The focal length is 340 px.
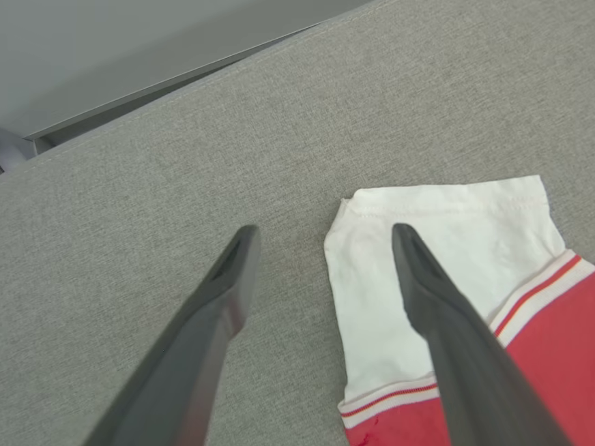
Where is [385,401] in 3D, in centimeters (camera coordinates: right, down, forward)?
(5.0, 10.0, 18.5)

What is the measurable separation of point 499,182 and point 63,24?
449 millimetres

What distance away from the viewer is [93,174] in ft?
0.737

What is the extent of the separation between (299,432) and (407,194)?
153 millimetres

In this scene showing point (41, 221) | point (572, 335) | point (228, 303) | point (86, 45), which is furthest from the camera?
point (86, 45)

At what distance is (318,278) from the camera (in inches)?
7.85

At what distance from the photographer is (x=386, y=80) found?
21.7 centimetres

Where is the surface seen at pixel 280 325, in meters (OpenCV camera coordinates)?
(-0.009, 0.060, 0.198)

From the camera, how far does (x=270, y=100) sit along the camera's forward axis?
8.75 inches

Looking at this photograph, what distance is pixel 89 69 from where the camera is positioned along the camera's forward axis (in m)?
0.427

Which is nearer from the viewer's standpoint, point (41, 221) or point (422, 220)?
point (422, 220)

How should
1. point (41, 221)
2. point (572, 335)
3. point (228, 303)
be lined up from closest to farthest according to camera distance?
point (228, 303) < point (572, 335) < point (41, 221)

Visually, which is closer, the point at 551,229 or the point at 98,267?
the point at 551,229

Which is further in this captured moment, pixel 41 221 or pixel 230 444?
pixel 41 221

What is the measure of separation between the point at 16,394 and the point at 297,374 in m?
0.176

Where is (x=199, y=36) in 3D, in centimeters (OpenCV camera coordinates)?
(-12.6, -24.2, 42.4)

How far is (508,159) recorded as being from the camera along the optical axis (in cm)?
20.0

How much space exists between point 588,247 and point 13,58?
57.4 cm

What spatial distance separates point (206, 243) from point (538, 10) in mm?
282

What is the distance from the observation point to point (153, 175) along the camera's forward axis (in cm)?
21.9

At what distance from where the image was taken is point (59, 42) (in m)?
0.374

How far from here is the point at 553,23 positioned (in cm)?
21.6

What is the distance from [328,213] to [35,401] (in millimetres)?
214
